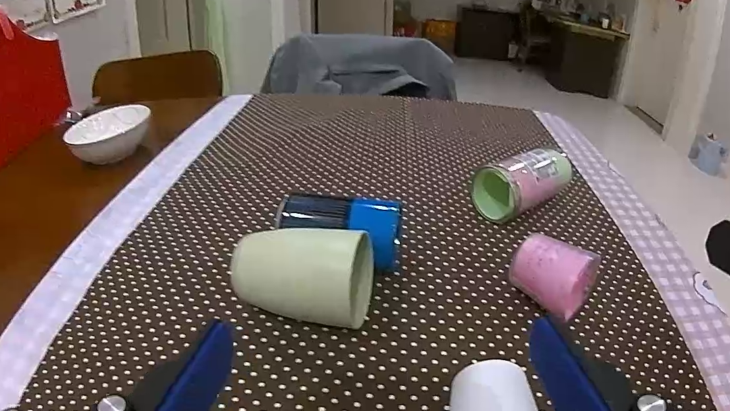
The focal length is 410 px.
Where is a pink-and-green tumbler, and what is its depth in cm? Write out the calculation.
Location: (521, 185)
Edges: (513, 156), (530, 209)
Size in the image = √((530 − 513)² + (209 − 156)²) = 56 px
Actual size ≈ 6.4 cm
Distance from the camera = focal length × actual size / size in the image = 410 × 6.4 / 56 = 46.9 cm
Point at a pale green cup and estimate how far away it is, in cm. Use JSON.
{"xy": [307, 275], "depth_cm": 29.0}
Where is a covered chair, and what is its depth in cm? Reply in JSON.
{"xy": [363, 70], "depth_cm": 102.6}
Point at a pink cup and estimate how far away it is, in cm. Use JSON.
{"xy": [554, 275], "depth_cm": 31.9}
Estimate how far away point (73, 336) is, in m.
0.283
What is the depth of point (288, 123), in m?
0.698
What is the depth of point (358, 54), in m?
1.028
